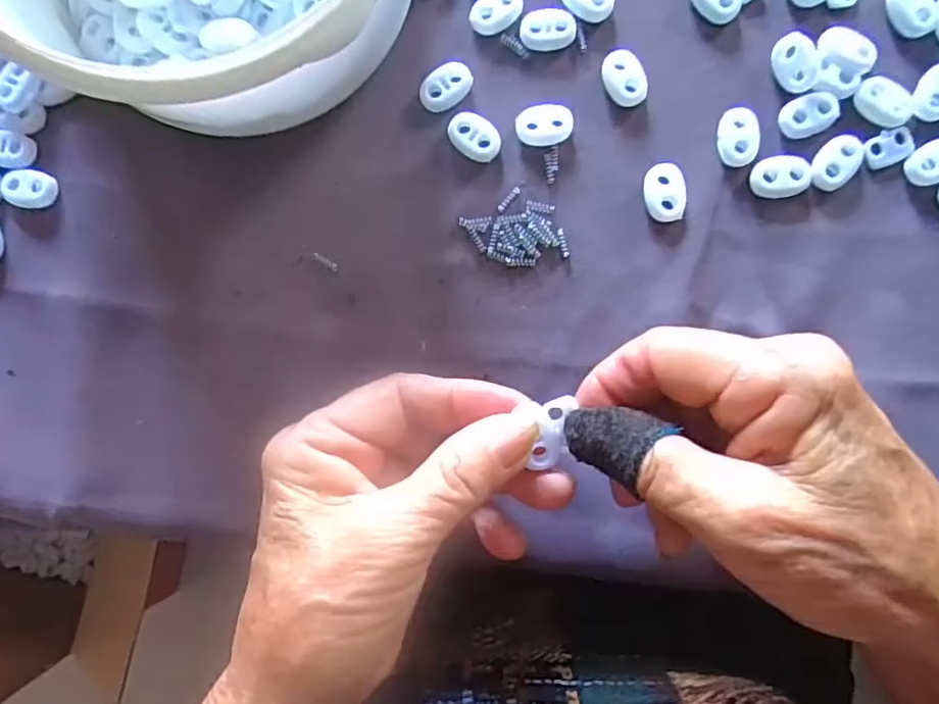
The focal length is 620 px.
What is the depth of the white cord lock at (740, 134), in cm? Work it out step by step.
Opposite edges: (738, 107), (738, 168)
Actual size ≈ 2.4 cm
Size in pixels = 168 − 107 = 61 px
Depth = focal length × actual size ÷ size in pixels = 620 × 2.4 ÷ 61 = 24.4 cm
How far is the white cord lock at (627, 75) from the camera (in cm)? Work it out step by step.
Opposite edges: (624, 49), (624, 108)
Actual size ≈ 2.3 cm
Size in pixels = 108 − 49 = 59 px
Depth = focal length × actual size ÷ size in pixels = 620 × 2.3 ÷ 59 = 24.2 cm
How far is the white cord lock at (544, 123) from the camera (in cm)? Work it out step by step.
Opposite edges: (515, 125), (574, 125)
Actual size ≈ 2.4 cm
Size in pixels = 574 − 515 = 59 px
Depth = focal length × actual size ÷ size in pixels = 620 × 2.4 ÷ 59 = 25.2 cm
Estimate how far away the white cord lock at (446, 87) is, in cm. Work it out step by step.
Opposite edges: (422, 106), (469, 68)
Actual size ≈ 2.4 cm
Size in pixels = √((469 − 422)² + (106 − 68)²) = 60 px
Depth = focal length × actual size ÷ size in pixels = 620 × 2.4 ÷ 60 = 24.8 cm
